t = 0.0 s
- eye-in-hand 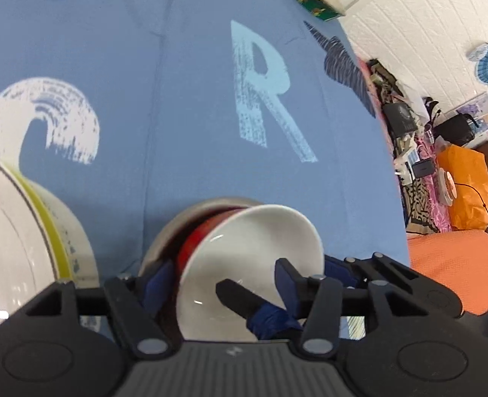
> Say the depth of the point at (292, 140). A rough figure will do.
328 millimetres.
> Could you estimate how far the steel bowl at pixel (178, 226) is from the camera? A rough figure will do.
162 millimetres.
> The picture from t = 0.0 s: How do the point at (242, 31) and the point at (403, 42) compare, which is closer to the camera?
The point at (242, 31).
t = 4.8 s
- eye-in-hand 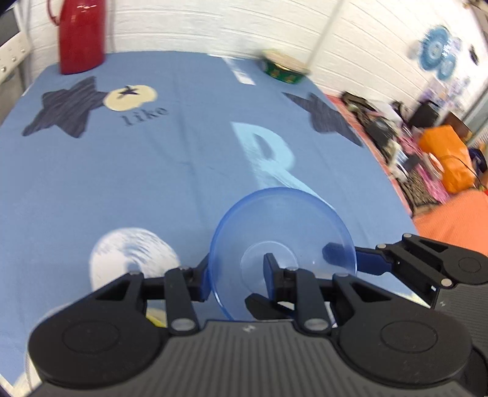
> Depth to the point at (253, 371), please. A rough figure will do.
43 millimetres.
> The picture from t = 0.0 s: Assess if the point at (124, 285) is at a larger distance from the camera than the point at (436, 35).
No.
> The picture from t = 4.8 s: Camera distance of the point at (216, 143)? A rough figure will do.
358 millimetres.
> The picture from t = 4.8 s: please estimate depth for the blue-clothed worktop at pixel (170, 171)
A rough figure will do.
299 millimetres.
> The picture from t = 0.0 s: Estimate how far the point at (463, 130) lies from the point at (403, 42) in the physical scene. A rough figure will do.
701 millimetres.
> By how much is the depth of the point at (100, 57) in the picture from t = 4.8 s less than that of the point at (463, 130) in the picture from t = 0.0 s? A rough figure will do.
701 millimetres.
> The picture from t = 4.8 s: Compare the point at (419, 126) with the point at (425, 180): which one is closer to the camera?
The point at (425, 180).
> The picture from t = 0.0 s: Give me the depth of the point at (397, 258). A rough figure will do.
405 millimetres.
